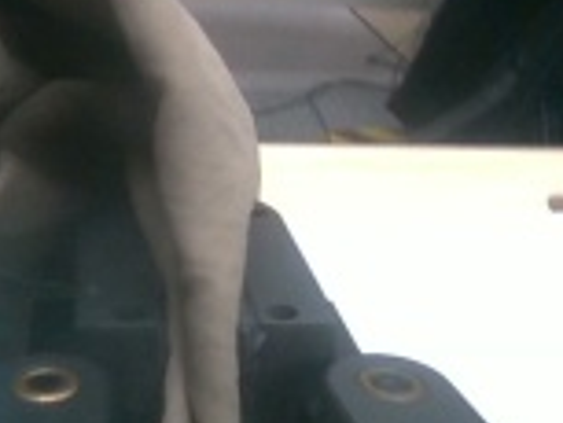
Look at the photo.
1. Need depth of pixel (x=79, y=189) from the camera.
10.4 centimetres
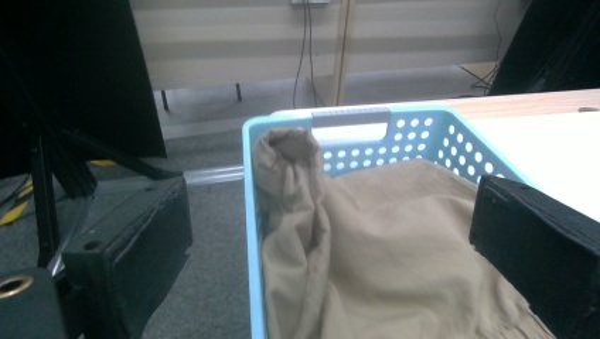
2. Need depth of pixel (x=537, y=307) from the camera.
7.1 centimetres
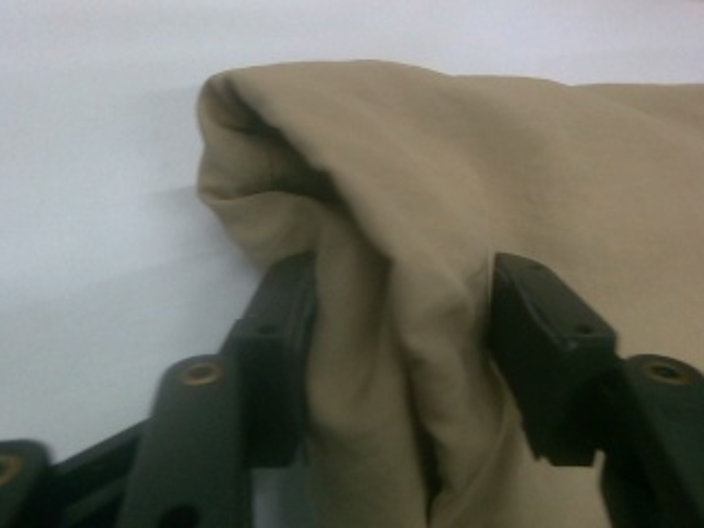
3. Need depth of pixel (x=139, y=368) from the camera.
9.7 centimetres
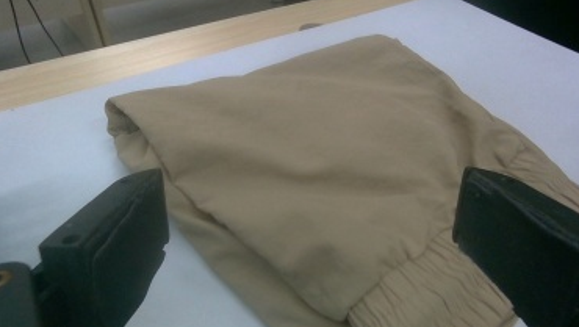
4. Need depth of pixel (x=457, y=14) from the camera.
49.9 centimetres
